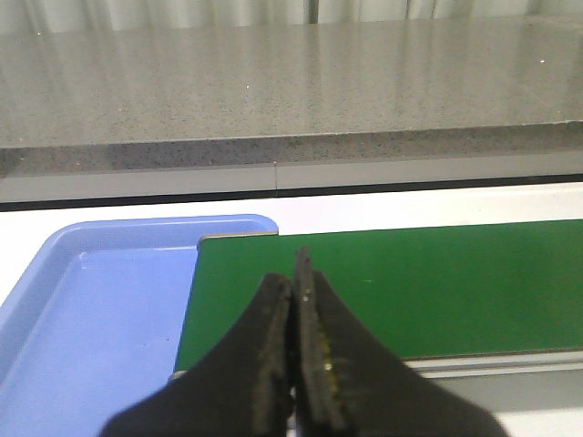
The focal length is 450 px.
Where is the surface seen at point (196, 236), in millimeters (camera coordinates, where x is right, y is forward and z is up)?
(-114, 530, -45)

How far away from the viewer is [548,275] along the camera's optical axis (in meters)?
0.38

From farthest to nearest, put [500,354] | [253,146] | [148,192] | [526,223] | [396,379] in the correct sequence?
1. [148,192]
2. [253,146]
3. [526,223]
4. [500,354]
5. [396,379]

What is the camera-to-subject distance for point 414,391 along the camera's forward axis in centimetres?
6.6

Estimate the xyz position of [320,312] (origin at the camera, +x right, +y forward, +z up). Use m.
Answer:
(0.006, 0.092, -0.024)

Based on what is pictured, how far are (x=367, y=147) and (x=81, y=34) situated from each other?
821mm

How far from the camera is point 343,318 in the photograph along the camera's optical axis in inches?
3.54

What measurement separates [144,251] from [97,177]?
0.470 feet

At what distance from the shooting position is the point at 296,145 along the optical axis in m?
0.58

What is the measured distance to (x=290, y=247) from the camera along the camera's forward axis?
425 millimetres

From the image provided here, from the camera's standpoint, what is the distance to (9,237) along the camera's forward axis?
563mm

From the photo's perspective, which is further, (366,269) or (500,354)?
(366,269)

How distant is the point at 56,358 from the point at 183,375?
40.5 centimetres

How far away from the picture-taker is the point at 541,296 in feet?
1.18

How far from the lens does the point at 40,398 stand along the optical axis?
373mm

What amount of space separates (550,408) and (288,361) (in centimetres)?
35.6

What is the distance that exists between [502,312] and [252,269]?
0.675 feet

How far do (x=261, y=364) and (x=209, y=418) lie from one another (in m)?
0.01

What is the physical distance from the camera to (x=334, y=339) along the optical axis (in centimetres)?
8.2

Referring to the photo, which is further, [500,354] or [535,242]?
[535,242]

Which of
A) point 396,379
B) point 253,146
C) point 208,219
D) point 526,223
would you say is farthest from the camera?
point 253,146

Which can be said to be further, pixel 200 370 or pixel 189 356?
pixel 189 356

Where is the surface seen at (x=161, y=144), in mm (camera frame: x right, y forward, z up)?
(-167, 571, 69)
